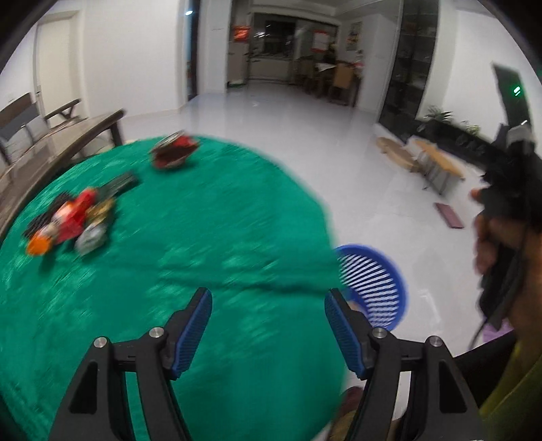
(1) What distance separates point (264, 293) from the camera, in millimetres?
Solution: about 176 mm
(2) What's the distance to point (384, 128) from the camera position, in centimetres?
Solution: about 218.4 cm
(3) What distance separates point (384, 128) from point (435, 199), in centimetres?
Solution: about 144.6 cm
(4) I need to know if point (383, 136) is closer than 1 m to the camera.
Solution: no
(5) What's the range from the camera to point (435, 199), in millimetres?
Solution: about 1290 mm
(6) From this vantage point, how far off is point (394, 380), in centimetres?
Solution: about 4.6 cm
